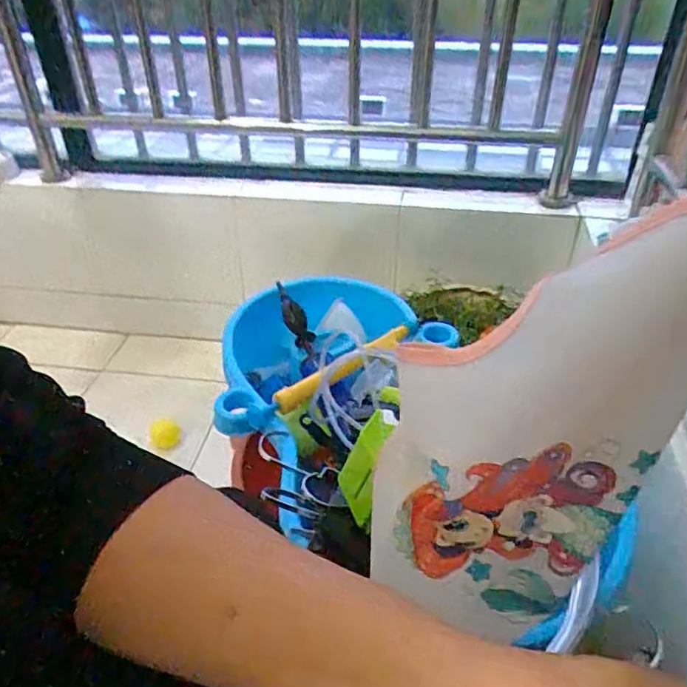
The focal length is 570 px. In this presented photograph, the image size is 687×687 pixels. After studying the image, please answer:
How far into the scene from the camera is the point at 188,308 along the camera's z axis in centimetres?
128.7

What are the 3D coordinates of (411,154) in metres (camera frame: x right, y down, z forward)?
(0.125, -0.347, 1.051)

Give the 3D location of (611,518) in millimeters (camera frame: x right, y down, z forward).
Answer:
(137, 89, 293)

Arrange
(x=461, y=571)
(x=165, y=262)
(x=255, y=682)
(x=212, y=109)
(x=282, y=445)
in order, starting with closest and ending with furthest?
1. (x=255, y=682)
2. (x=461, y=571)
3. (x=282, y=445)
4. (x=212, y=109)
5. (x=165, y=262)

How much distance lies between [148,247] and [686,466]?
1.075 m

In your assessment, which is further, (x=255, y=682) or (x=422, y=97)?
(x=422, y=97)

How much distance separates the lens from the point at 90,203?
47.80 inches

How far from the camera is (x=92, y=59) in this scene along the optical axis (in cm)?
112.5

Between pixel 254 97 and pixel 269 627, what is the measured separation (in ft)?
3.602

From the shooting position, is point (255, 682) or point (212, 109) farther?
point (212, 109)

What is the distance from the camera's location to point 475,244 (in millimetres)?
1149

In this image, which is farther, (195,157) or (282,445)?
(195,157)

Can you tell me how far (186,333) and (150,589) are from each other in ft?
3.479

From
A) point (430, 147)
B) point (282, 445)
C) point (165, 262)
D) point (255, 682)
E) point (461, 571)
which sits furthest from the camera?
point (165, 262)

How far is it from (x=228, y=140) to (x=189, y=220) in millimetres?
187

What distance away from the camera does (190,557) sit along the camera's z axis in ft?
0.915

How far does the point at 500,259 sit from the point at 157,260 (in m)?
0.743

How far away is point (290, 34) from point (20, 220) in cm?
68.8

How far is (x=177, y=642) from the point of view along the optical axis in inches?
10.72

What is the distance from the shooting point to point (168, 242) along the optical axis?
1.234m

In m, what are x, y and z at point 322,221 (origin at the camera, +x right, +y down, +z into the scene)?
(-0.046, -0.259, 1.215)

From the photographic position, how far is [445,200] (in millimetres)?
1115

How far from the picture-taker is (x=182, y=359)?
1299 mm
